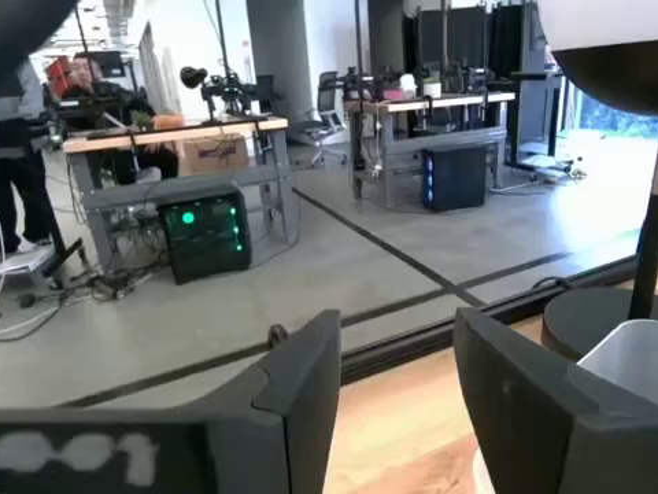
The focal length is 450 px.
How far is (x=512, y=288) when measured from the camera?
2.293m

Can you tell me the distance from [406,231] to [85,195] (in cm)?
204.8

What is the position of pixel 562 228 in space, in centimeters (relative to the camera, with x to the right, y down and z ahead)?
(165.3, -13.1, 301.9)

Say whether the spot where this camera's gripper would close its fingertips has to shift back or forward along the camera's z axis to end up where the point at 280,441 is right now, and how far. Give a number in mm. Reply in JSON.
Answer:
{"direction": "back", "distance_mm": 54}

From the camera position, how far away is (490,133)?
3616mm

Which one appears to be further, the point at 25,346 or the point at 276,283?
the point at 276,283

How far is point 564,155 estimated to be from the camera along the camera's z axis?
4.388 meters

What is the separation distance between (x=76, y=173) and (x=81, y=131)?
267 mm

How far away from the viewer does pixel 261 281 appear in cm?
263.6

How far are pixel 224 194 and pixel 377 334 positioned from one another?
125.3 centimetres

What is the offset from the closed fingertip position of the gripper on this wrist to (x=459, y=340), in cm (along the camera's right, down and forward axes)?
(1.1, 0.1, -1.1)

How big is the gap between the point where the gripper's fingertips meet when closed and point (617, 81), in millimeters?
260

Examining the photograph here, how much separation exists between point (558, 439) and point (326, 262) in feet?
9.064

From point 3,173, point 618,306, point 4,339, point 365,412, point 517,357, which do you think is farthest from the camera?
point 3,173

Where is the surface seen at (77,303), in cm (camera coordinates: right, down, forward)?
(-138.8, 31.6, 254.6)

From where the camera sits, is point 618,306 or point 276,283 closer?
point 618,306

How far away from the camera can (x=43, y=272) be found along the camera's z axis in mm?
2745

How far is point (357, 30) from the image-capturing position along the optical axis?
15.459 ft

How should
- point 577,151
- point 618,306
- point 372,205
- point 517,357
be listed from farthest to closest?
point 577,151 → point 372,205 → point 618,306 → point 517,357

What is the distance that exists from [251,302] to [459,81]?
8.189 feet

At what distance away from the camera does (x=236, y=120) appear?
8.487ft

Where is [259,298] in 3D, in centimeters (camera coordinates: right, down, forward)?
(-37.2, 28.0, 245.1)

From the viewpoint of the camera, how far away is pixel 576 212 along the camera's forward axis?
10.784 feet

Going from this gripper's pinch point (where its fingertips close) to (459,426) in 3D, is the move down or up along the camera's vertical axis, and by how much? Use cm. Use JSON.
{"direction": "down", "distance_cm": 11.0}

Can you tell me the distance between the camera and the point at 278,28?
4.839 metres

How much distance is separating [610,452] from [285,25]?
17.647 ft

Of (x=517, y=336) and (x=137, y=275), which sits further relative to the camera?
(x=137, y=275)
